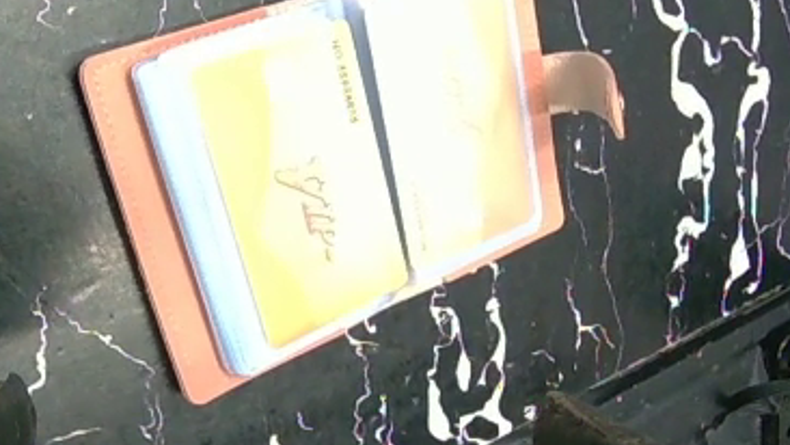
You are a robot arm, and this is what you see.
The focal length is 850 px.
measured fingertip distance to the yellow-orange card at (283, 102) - 4.6 inches
